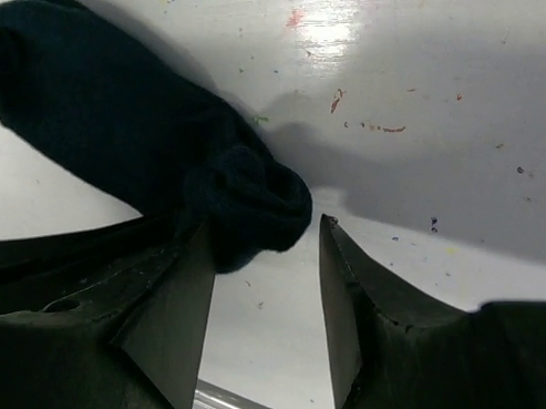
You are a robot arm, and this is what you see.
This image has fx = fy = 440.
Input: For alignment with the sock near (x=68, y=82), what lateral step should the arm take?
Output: 7.9 cm to the left.
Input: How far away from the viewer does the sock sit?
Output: 16.9 cm.
